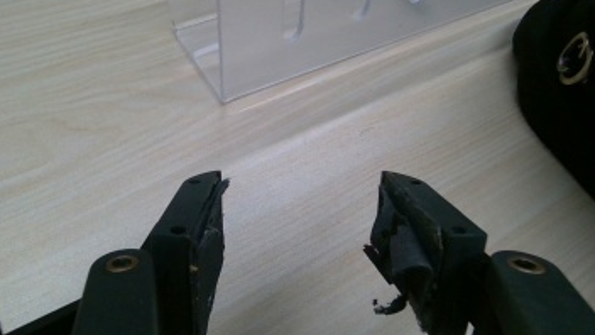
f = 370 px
What size is the brass eyelet at x=577, y=51 along its longest edge? (Unit: centimeters) Return JSON.

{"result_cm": 2.8}

What is the distance between the camera and the brass eyelet at x=577, y=51? (Unit: centimeters) Return JSON.

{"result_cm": 18.6}

Judging by the image, how wide do you think the brass eyelet at x=577, y=51 is? (Unit: centimeters) Return JSON.

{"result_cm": 1.6}

